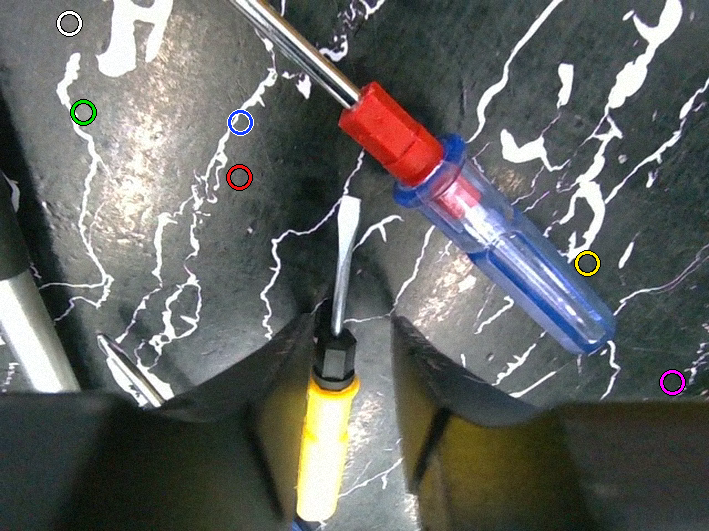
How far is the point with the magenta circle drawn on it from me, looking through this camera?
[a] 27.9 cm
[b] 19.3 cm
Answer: [b]
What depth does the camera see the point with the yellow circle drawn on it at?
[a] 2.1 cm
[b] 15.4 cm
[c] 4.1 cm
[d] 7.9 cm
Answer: [b]
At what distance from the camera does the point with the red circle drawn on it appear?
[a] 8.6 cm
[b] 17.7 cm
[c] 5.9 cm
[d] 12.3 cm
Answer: [d]
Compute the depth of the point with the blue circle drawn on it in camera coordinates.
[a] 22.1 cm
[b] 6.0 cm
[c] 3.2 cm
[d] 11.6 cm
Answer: [d]
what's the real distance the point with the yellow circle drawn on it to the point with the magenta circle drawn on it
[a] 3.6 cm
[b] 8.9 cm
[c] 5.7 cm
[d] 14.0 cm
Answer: [b]
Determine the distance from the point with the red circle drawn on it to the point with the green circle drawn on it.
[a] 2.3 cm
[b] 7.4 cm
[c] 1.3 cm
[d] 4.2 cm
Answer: [d]
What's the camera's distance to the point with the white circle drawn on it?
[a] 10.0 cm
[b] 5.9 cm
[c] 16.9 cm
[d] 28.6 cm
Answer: [a]
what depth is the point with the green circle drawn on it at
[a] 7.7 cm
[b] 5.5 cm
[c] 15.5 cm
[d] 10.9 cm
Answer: [d]
